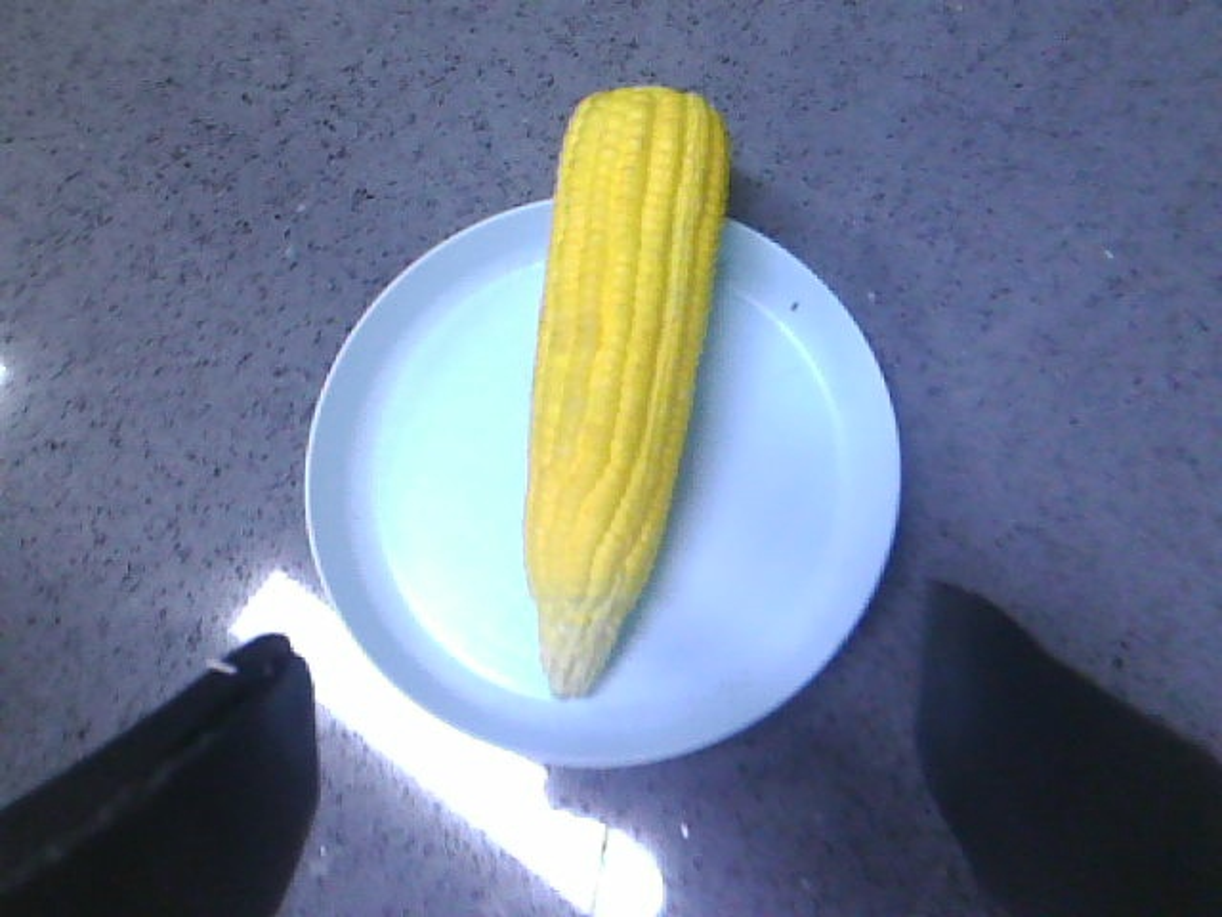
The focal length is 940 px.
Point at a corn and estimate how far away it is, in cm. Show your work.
Pixel: (642, 182)
Endpoints: (582, 695), (653, 86)
Apparent size = sqrt((653 - 582)**2 + (695 - 86)**2) = 613 px
True size ~ 18.4 cm
Distance = focal length * true size / apparent size = 940 * 18.4 / 613 = 28.2 cm
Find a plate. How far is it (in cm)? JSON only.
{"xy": [787, 495], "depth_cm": 30.1}
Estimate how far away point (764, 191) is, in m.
0.334
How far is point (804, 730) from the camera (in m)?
0.286
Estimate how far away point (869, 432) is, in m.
0.292
